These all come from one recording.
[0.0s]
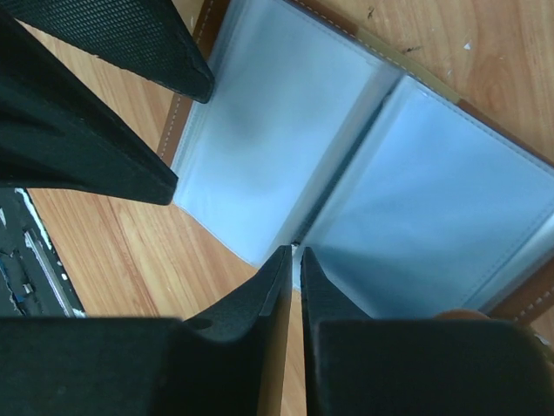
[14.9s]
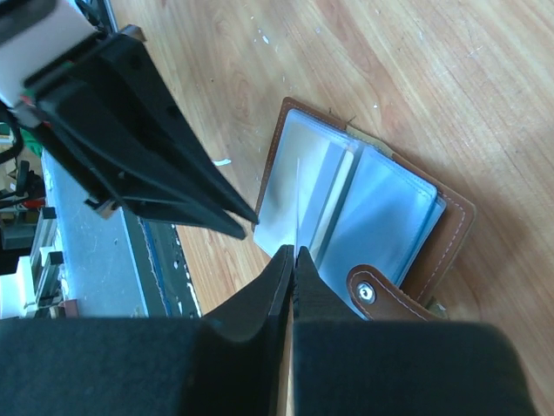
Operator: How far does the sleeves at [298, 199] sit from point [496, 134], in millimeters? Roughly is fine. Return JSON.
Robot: {"estimate_mm": 115}
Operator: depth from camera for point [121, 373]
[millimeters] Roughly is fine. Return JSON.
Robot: {"estimate_mm": 32}
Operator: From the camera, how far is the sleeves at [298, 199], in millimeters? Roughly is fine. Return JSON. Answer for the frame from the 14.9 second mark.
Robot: {"estimate_mm": 230}
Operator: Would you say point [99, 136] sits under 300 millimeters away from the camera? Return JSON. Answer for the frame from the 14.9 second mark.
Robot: {"estimate": true}
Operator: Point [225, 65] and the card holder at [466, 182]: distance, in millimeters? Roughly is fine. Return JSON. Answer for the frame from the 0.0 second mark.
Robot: {"estimate_mm": 93}
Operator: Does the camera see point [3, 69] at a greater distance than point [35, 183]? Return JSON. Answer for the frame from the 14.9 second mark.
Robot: {"estimate": false}
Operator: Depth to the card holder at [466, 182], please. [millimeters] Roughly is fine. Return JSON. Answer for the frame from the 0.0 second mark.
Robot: {"estimate_mm": 109}
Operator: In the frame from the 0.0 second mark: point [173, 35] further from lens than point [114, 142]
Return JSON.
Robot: {"estimate": true}
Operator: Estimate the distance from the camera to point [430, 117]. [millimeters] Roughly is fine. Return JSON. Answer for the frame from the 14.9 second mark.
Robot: {"estimate_mm": 174}
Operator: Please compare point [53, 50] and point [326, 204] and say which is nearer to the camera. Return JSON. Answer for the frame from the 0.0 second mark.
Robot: {"estimate": "point [326, 204]"}
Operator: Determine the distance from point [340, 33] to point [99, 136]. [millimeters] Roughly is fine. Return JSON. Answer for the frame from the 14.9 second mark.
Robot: {"estimate_mm": 144}
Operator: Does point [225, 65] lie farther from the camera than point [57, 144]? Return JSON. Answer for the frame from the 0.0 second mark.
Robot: {"estimate": true}
